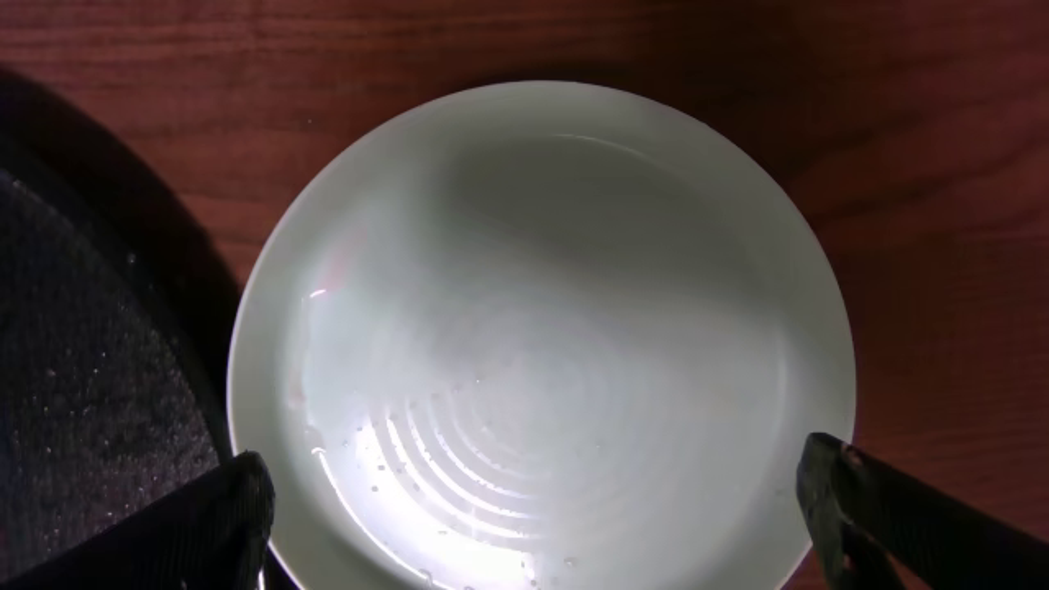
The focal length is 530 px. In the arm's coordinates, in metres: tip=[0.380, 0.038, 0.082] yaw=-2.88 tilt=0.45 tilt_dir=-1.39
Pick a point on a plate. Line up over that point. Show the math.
Plate: pixel (541, 354)
Going straight down, the gripper lands at: (511, 398)
Gap right in the image ≈ 0.011 m
Gap up in the image ≈ 0.015 m
Image right, in the arm's axes = (cos(yaw), sin(yaw)) = (cos(-2.88), sin(-2.88)) = (-0.966, -0.259)
Image up, in the arm's axes = (-sin(yaw), cos(yaw)) = (0.259, -0.966)
Move = gap right * image right + gap up * image up = 0.011 * (-0.966, -0.259) + 0.015 * (0.259, -0.966) = (-0.007, -0.017) m
Target = tip + move = (0.380, 0.038) + (-0.007, -0.017) = (0.373, 0.021) m
Length of the move = sqrt((-0.007)^2 + (-0.017)^2) = 0.018 m
Lined up before moving (within 0.02 m)? 0.018 < 0.02, so yes
